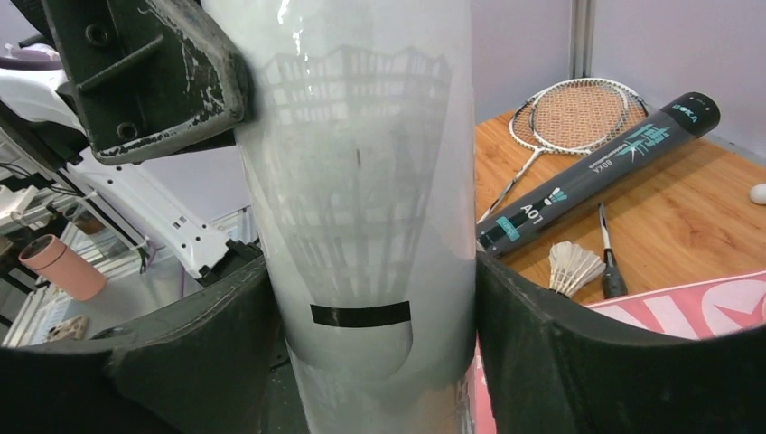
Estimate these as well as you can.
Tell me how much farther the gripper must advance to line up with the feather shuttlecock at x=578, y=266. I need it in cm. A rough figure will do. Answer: The feather shuttlecock at x=578, y=266: 17 cm.
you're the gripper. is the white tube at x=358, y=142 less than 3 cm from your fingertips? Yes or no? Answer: no
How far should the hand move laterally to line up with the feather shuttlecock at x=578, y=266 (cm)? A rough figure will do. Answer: Roughly 25 cm right.
